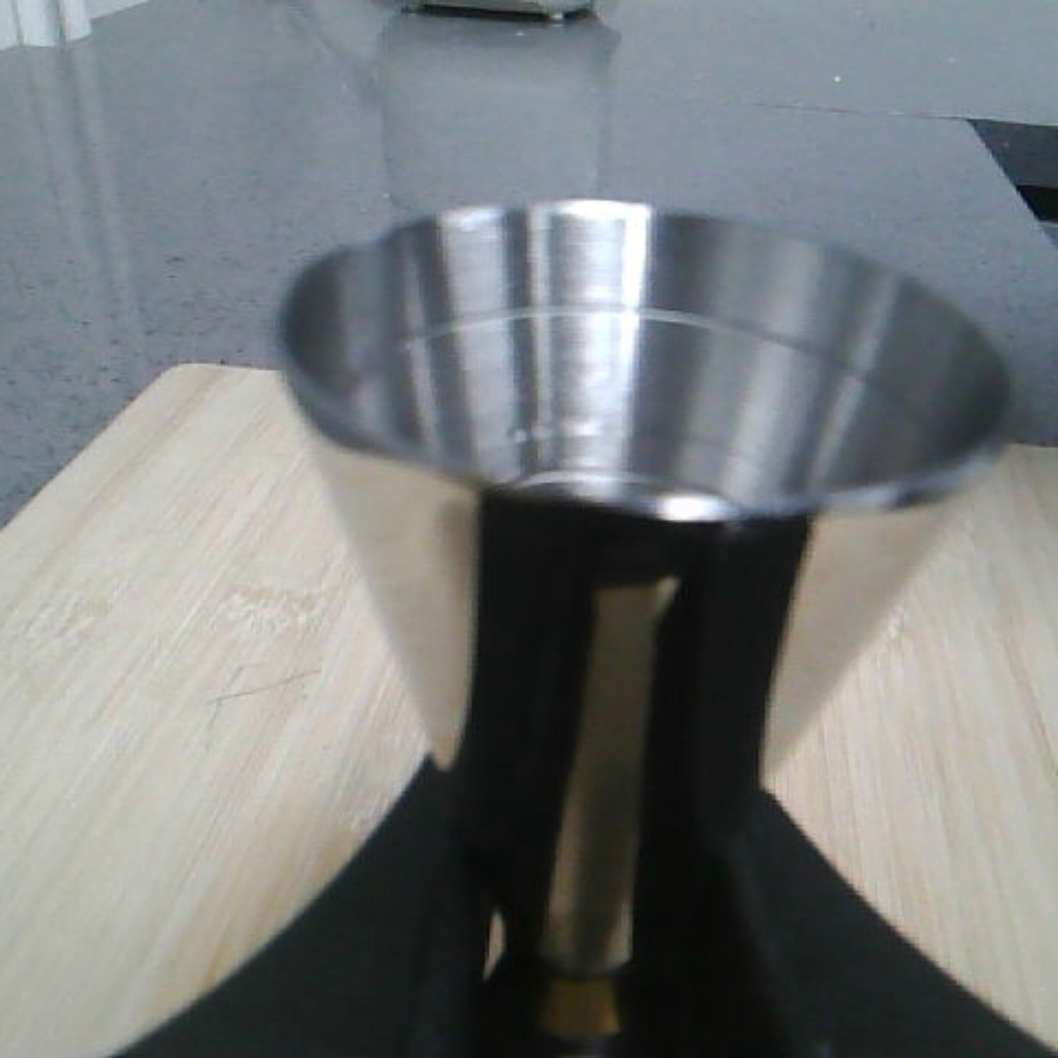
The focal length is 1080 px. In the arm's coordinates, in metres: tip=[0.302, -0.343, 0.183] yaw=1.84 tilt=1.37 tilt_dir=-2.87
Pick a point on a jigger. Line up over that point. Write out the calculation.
Jigger: pixel (642, 450)
Where the gripper would land: (583, 793)
Gap right in the picture: about 0.005 m
Gap up in the picture: about 0.004 m
Picture right, in the arm's axes = (cos(yaw), sin(yaw)) = (cos(1.84), sin(1.84)) = (-0.266, 0.964)
Picture up, in the arm's axes = (-sin(yaw), cos(yaw)) = (-0.964, -0.266)
Move = gap right * picture right + gap up * picture up = 0.005 * (-0.266, 0.964) + 0.004 * (-0.964, -0.266) = (-0.005, 0.004) m
Target = tip + move = (0.302, -0.343) + (-0.005, 0.004) = (0.297, -0.339) m
Length of the move = sqrt((-0.005)^2 + 0.004^2) = 0.006 m
Lined up to begin with (within 0.02 m)? 0.006 < 0.02, so yes
